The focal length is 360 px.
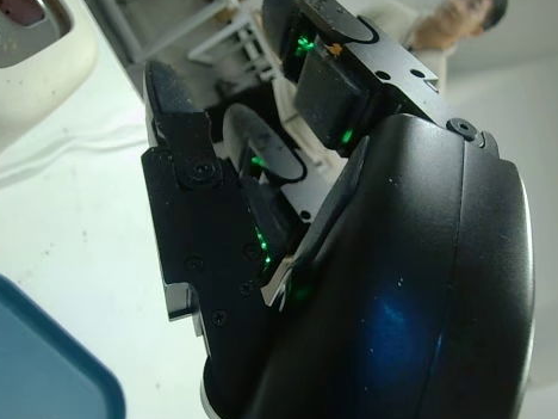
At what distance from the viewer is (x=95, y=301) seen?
322 millimetres

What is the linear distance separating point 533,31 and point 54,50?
342.4 centimetres

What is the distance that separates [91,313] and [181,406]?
139 millimetres

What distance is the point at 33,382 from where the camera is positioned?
238 millimetres

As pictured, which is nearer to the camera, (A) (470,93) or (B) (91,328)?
(B) (91,328)

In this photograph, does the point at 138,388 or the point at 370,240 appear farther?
the point at 138,388

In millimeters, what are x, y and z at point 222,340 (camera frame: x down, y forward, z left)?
(24, 67, 11)

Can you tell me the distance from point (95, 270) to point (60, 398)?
0.12 metres

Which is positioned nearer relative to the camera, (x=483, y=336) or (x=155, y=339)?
(x=483, y=336)

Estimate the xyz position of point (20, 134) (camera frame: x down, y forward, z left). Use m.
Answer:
(-0.027, 0.126, 0.093)

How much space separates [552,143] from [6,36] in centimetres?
349.4

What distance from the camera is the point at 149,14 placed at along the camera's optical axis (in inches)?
109.17

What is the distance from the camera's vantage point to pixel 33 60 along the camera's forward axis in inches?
5.19

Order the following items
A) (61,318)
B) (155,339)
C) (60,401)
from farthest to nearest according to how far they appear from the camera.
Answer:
(155,339) > (61,318) > (60,401)

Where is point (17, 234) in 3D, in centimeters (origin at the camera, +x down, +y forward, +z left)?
(1.9, 27.5, 20.3)

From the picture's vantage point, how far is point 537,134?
2.79 meters

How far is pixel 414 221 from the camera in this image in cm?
6.4

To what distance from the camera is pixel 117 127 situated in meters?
0.46

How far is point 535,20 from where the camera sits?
259.9 cm

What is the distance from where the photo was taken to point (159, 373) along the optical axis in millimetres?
357

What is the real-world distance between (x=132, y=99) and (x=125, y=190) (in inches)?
6.91

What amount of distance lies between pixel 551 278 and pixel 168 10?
380.6cm

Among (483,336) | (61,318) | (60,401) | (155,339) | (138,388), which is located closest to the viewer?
(483,336)
